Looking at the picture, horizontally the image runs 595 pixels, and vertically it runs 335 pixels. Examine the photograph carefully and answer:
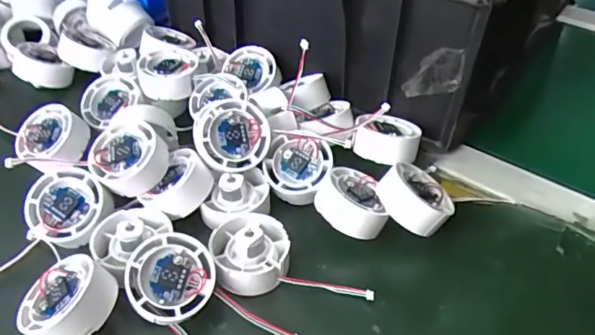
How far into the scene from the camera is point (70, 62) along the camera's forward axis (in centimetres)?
49.5

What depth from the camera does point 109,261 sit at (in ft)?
1.146

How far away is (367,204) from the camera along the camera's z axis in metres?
0.366

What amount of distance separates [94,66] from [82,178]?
7.08 inches

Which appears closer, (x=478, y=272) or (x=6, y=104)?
(x=478, y=272)

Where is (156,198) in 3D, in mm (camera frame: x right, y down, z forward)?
(-104, 23, 372)

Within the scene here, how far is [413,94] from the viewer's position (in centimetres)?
42.1

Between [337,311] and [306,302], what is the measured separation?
0.022m

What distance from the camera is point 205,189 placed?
1.241 feet

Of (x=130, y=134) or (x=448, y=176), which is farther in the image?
(x=448, y=176)

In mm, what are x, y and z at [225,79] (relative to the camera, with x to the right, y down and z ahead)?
(-64, -78, 451)

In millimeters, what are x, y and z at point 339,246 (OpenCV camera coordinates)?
(32, 60, 384)

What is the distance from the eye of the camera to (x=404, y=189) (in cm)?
35.8

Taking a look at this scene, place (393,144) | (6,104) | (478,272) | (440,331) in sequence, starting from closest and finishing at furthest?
(440,331), (478,272), (393,144), (6,104)

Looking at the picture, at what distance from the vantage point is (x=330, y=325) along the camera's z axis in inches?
12.90

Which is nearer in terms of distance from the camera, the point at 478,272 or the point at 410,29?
the point at 478,272

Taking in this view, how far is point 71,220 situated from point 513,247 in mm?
319

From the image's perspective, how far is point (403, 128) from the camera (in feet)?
1.370

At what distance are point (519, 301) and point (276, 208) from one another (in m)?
0.186

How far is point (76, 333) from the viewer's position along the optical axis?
0.297m

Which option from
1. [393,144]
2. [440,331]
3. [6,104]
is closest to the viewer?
[440,331]

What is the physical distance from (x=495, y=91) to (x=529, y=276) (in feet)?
0.713

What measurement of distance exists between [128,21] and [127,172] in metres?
0.222
